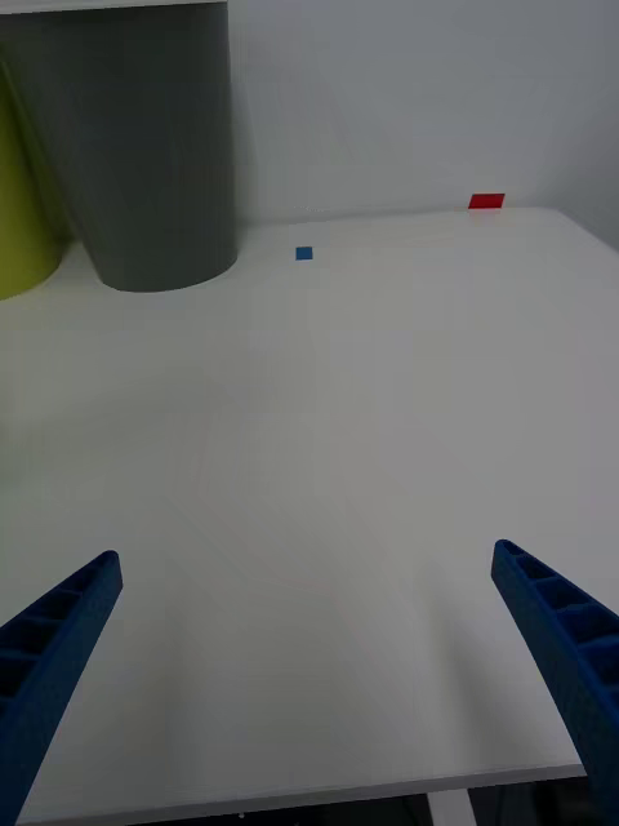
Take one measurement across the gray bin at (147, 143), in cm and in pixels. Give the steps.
True size ≈ 16.9 cm
Edge pixels: (43, 151), (232, 143)
Size in the image = √((232 − 43)² + (151 − 143)²) = 189 px
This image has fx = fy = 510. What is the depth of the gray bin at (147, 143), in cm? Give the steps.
Distance = focal length × true size / size in the image = 510 × 16.9 / 189 = 45.6 cm
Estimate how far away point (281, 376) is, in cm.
38.5
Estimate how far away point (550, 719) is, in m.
0.19
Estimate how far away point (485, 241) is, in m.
0.57
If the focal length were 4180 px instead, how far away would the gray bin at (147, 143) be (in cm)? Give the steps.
Distance = focal length × true size / size in the image = 4180 × 16.9 / 189 = 373.8 cm
